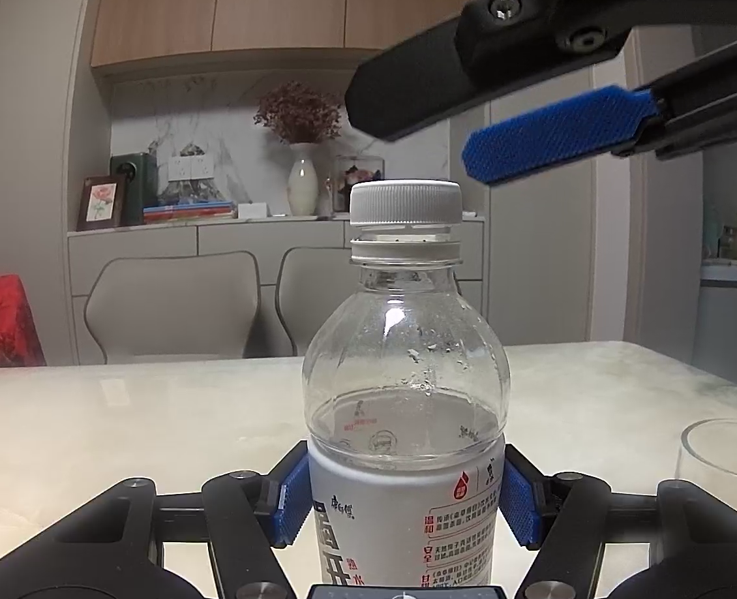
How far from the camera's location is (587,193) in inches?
59.99

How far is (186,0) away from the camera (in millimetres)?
1339

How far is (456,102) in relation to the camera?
0.313ft

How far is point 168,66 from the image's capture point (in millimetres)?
1484

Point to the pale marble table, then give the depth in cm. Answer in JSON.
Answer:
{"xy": [78, 431], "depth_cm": 41.7}

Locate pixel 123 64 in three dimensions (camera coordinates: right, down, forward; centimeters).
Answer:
(-83.1, -80.2, 136.8)

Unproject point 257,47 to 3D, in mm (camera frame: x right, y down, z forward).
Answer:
(-368, -814, 1411)

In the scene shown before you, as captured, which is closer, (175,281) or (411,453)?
(411,453)

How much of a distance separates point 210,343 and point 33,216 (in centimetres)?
75.3

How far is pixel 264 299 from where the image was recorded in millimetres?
1390

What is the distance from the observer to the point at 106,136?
154.5 cm

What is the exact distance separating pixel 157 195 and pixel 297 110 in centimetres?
60.7

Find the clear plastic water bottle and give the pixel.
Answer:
(405,392)

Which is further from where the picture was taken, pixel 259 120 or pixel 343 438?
pixel 259 120

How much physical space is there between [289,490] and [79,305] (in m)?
1.49

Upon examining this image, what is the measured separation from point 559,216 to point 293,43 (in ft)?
3.41

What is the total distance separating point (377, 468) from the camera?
0.11 metres

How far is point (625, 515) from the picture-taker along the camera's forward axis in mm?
82

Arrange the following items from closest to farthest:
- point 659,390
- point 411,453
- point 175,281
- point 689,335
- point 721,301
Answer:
point 411,453, point 659,390, point 175,281, point 689,335, point 721,301
